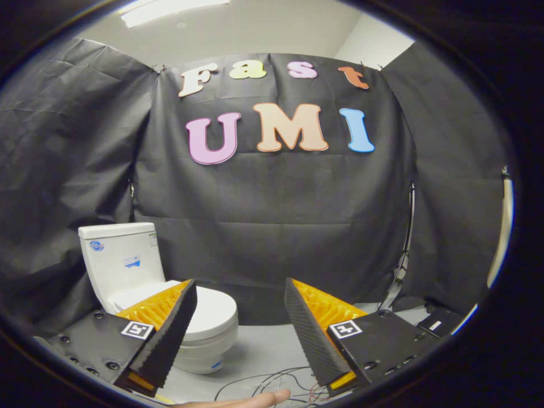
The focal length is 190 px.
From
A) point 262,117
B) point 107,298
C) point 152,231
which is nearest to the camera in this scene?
point 107,298

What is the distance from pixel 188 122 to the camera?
867 mm

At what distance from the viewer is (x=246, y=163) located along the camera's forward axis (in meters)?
0.847

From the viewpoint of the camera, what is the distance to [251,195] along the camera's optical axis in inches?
33.36

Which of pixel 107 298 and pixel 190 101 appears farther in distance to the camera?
pixel 190 101

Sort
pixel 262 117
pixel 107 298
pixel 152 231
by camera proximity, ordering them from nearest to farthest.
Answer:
pixel 107 298 < pixel 152 231 < pixel 262 117

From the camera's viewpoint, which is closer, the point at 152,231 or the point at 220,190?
the point at 152,231

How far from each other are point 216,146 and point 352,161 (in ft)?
2.227

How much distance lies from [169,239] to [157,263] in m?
0.217

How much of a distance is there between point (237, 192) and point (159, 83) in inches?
43.81

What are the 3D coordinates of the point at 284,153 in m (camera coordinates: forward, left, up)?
(0.840, -0.062, 0.268)

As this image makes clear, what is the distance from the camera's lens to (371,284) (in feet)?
2.893

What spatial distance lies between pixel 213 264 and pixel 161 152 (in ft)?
2.551

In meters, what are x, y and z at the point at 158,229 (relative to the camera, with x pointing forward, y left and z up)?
(0.873, 0.618, -0.160)

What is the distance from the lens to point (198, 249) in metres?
0.862

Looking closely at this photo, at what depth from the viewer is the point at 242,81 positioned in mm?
839

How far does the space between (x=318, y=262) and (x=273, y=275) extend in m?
0.226

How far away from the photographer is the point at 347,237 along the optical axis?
83.8 centimetres

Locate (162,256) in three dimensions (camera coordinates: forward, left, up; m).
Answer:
(0.869, 0.601, -0.336)

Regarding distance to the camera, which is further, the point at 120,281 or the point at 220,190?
the point at 220,190

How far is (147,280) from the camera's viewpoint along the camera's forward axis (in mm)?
591

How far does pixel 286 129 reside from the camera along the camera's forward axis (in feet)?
2.723

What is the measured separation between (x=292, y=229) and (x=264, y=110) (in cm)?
67.8
